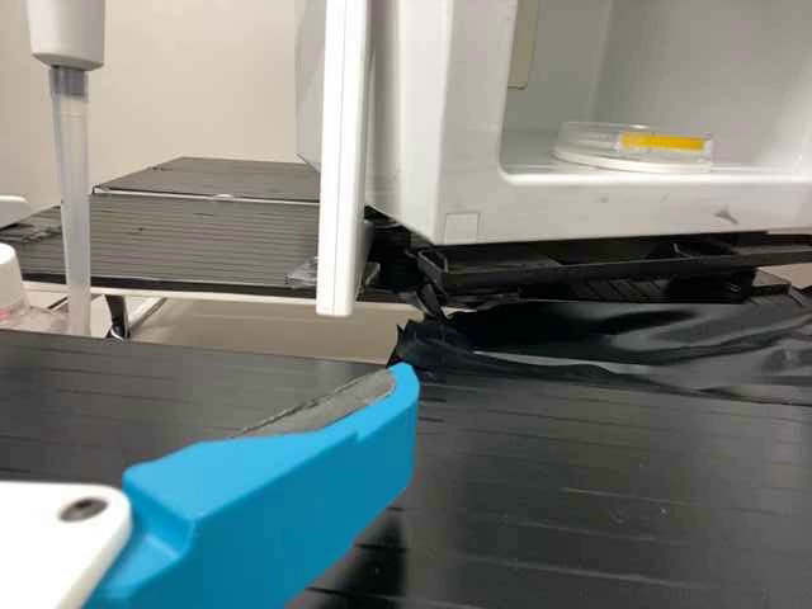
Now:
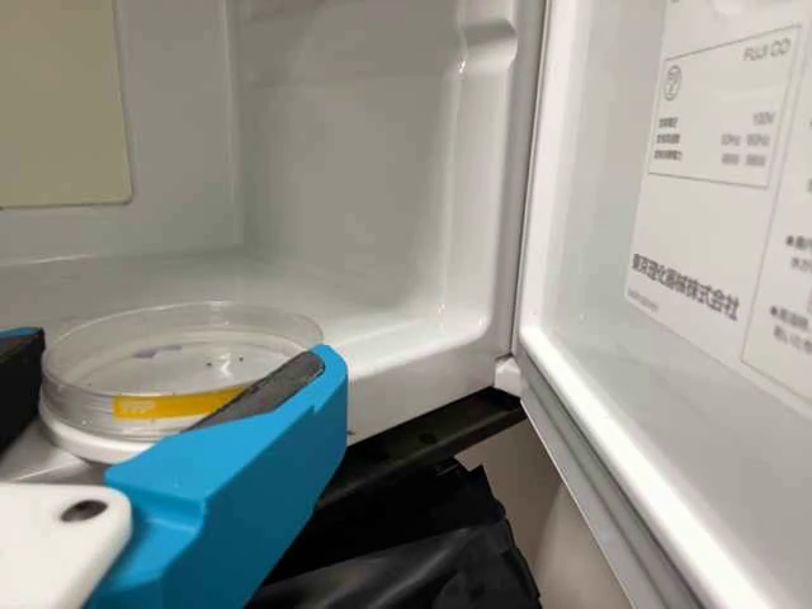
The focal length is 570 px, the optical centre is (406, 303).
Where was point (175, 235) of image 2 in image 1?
[544, 116]
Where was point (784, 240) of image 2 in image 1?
out of view
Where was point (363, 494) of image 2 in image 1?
[714, 261]
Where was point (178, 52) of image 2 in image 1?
out of view
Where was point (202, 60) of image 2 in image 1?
out of view
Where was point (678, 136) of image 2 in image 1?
out of view
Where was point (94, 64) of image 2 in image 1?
out of view
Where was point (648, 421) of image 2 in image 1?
out of view
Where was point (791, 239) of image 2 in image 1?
out of view
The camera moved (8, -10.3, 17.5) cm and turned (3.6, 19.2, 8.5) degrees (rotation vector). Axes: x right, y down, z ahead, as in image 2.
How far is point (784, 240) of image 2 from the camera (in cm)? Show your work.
In image 1: out of view, so can't triangulate
Depth by eye ≈ 9.9 cm
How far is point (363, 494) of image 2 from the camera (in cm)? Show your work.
In image 1: (714, 261)
Lens distortion: small
Corrected for the turn = (714, 261) rotated by (-3.6, -19.2, -8.5) degrees = (492, 273)
Disparity in y = 273 − 494 = -221 px
Pixels from centre = 273 − 303 = -30 px
Depth = (focal length × move down − pixels from centre × move ahead) ÷ disparity = (570 × (-10.3) − (-30) × 17.5) ÷ (-221) = (-5871 − (-525)) ÷ (-221) = -5346 ÷ (-221) = 24.2 cm
